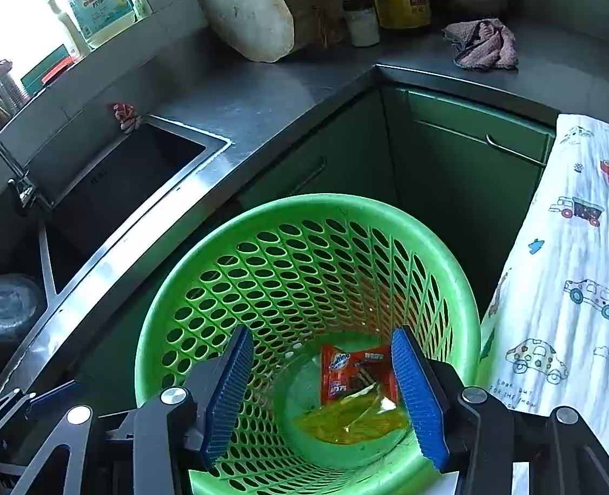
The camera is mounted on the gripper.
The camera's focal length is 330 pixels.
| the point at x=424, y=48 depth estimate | 20.7 in |
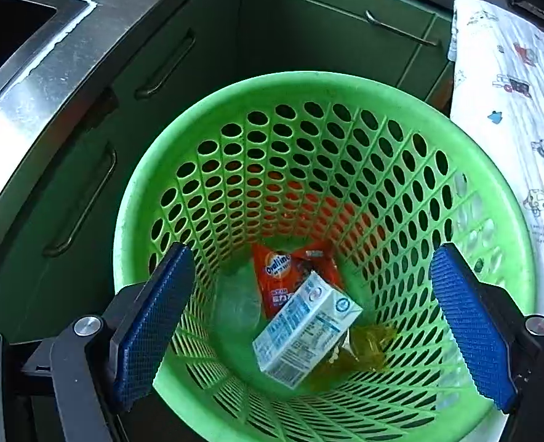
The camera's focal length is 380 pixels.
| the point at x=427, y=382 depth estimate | 9.7 in |
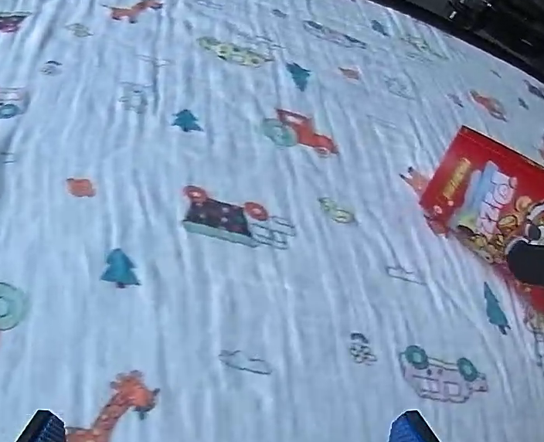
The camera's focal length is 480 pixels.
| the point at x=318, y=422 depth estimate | 7.4 in |
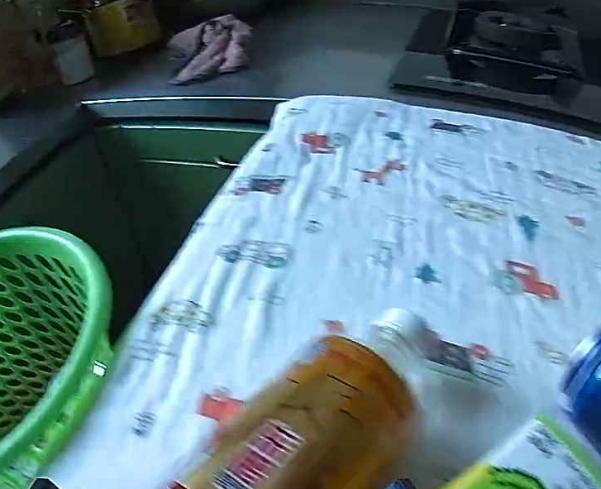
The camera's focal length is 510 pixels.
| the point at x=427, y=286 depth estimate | 12.6 in |
